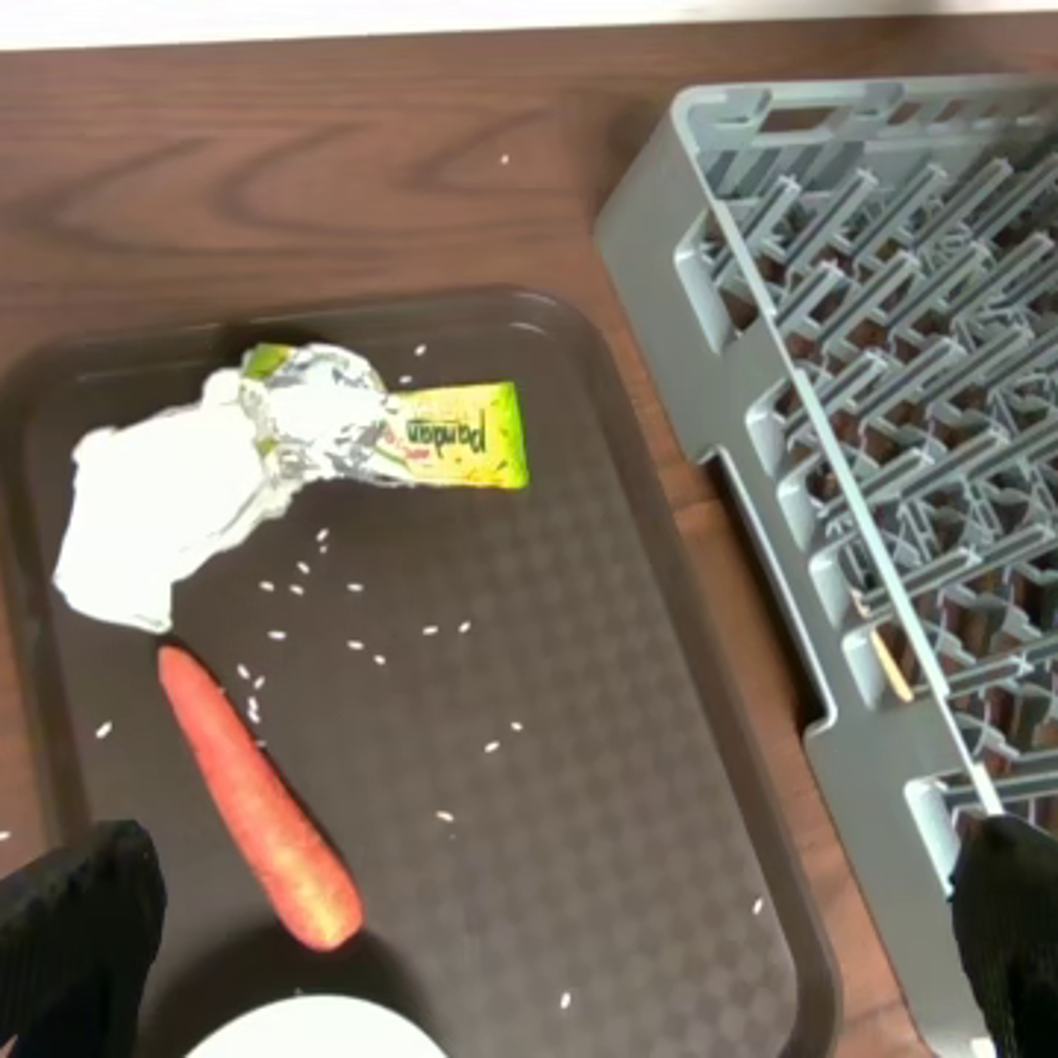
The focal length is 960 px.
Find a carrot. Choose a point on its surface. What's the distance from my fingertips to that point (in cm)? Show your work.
Where the fingertips would meet: pixel (553, 868), depth ≈ 9.5 cm
Carrot: pixel (298, 868), depth ≈ 36.4 cm
Forward = object depth − fingertip depth = 36.4 − 9.5 = 26.9 cm
Right of the fingertips ≈ -10.0 cm
Down from the fingertips ≈ 9.6 cm
Straight-line distance = √(forward² + right² + down²) = √(26.9² + (-10.0)² + 9.6²) = 30.3 cm
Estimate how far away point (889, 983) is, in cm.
45.4
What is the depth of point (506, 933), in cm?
40.4
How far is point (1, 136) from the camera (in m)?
0.464
